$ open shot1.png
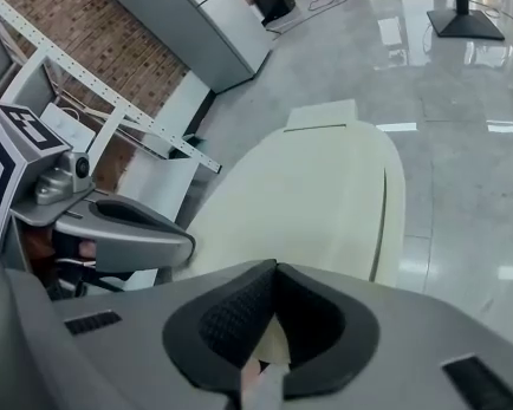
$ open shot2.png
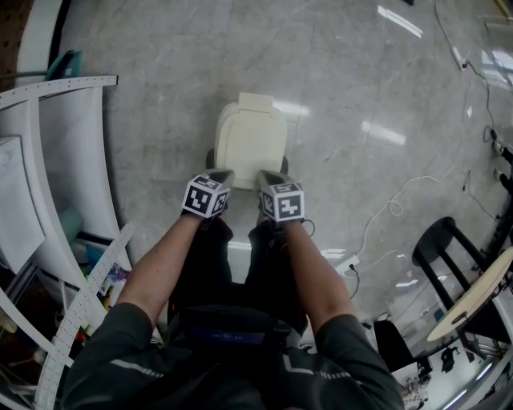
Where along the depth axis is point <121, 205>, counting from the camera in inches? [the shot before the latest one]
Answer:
6.2 in.
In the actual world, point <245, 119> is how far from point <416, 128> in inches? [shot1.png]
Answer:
36.4 in.
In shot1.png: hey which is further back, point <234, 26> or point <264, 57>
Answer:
Point <264, 57>.
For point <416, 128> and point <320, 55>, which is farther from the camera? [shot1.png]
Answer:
Point <320, 55>.
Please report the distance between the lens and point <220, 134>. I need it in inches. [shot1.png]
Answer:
46.0 in.
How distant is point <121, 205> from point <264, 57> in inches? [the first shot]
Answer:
67.6 in.
